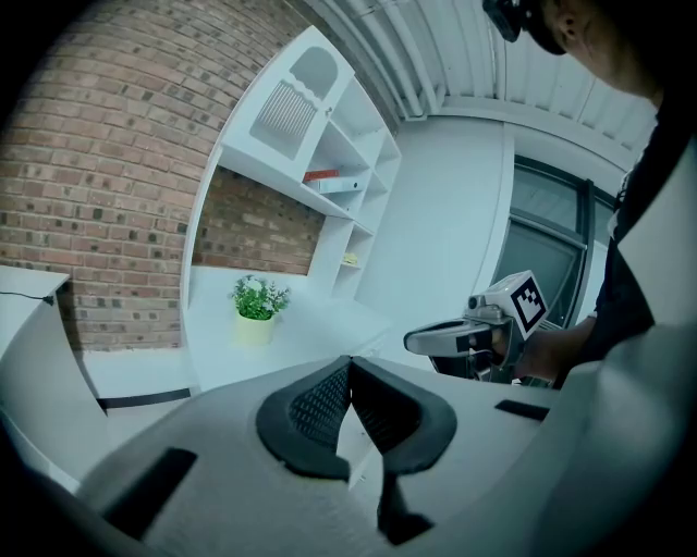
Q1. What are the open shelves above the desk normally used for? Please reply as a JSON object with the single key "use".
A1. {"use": "storing and displaying items such as books and folders"}

Q2. How far would I have to move to get from the pale yellow pot located at (254, 329) to the surface at (246, 230) in a straight line (inches)? Answer in JSON.
A2. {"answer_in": 22.5}

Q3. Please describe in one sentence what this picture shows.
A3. The picture shows a wide-angle view past a pair of black gripper jaws towards a white desk with shelving and a potted plant, with a person on the right holding a device that bears a black-and-white square marker.

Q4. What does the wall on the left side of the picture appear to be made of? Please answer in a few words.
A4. Reddish-brown brick.

Q5. Identify whichever of the pale yellow pot located at (254, 329) and the surface at (210, 272) lies farther from the camera. Answer in JSON.
A5. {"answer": "surface at (210, 272)"}

